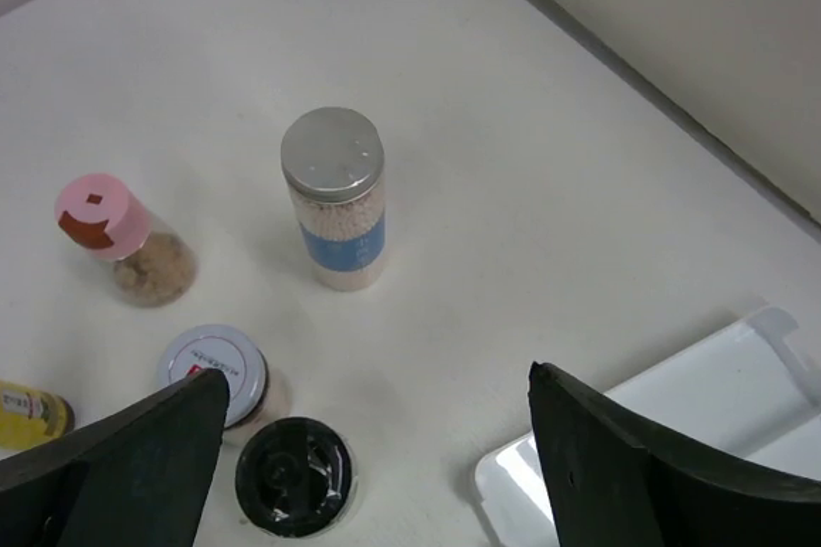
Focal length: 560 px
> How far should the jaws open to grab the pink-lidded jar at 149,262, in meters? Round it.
0.04 m
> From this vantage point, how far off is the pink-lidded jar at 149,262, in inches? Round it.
15 in
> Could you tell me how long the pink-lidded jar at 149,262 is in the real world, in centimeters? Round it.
11 cm
